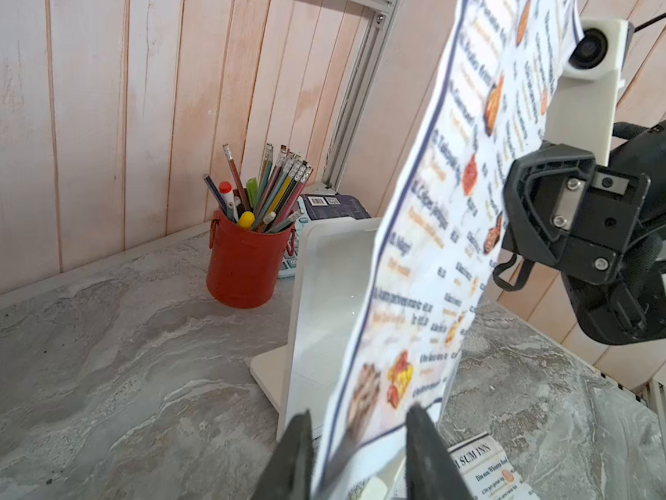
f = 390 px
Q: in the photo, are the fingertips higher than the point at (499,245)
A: no
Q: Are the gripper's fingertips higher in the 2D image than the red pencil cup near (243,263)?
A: no
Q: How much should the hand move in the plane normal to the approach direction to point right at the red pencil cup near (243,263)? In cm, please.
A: left: 13.9 cm / down: 18.4 cm
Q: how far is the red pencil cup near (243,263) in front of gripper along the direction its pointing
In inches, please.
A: approximately 12.9 in
